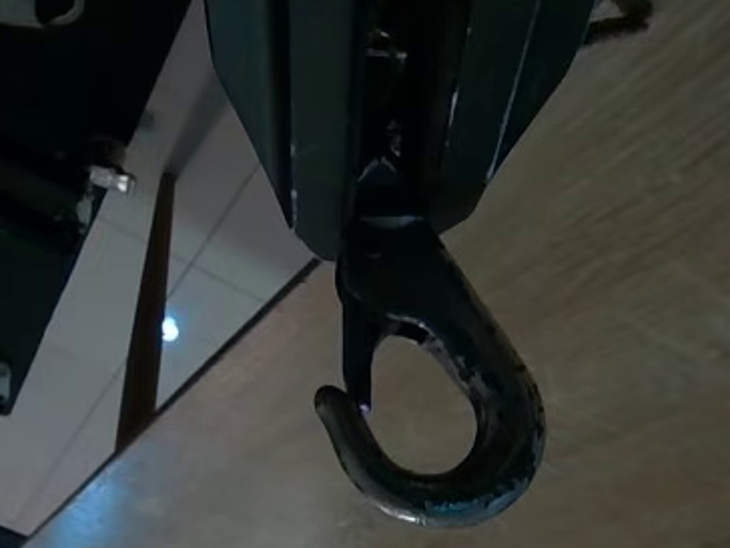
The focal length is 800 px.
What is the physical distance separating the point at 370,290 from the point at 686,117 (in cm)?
12.9

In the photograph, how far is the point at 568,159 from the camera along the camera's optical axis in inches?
8.09

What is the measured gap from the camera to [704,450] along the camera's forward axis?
1.012 feet

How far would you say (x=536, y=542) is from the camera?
0.410 m

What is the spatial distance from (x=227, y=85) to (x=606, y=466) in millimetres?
290

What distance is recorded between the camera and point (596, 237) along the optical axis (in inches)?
8.88

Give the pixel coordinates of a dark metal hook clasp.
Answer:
[430, 384]

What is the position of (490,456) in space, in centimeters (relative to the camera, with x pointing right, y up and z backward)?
(1.3, -1.8, -8.2)

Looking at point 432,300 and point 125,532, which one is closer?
point 432,300

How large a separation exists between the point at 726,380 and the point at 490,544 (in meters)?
0.192

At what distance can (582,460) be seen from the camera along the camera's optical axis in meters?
0.331

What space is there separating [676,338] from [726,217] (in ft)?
0.182

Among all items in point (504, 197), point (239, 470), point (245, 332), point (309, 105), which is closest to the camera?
point (309, 105)

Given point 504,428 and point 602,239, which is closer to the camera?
point 504,428

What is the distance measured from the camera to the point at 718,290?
0.772 feet

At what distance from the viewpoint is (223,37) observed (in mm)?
75

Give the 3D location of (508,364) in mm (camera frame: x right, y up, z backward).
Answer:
(15, -9, -84)

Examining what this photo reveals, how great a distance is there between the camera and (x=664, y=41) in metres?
0.176
